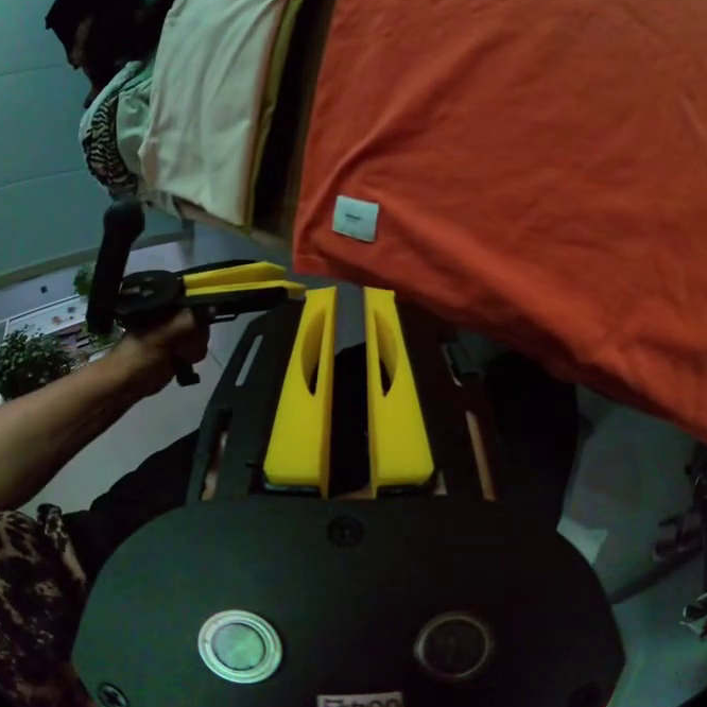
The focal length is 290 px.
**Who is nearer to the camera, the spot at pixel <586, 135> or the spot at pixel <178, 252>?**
The spot at pixel <586, 135>.

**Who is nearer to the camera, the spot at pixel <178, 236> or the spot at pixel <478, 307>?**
The spot at pixel <478, 307>.

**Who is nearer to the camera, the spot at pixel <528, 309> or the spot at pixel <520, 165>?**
The spot at pixel <520, 165>.

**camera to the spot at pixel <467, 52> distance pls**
~126 mm.

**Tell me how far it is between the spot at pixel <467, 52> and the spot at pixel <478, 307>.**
~192 mm.

